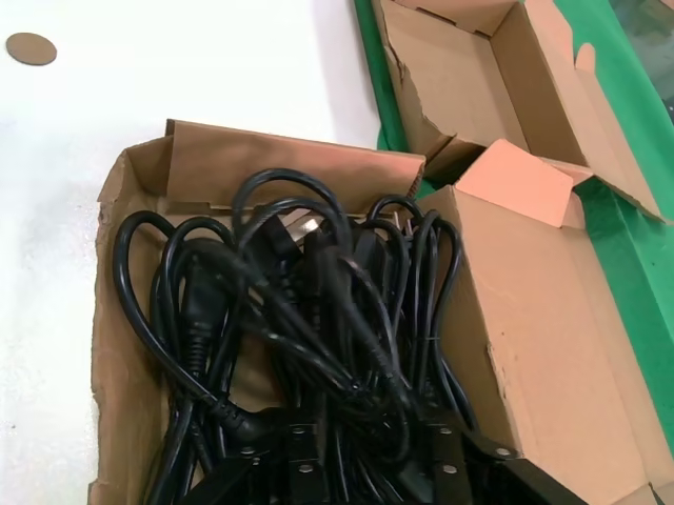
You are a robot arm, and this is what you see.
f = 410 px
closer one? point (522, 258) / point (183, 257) Point (183, 257).
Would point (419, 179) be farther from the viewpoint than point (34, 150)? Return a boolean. true
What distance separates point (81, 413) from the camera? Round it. Looks like 20 cm.
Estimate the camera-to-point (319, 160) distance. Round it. About 26 cm.
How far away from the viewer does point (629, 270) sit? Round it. I'd say 43 cm.
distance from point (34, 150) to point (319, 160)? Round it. 17 cm
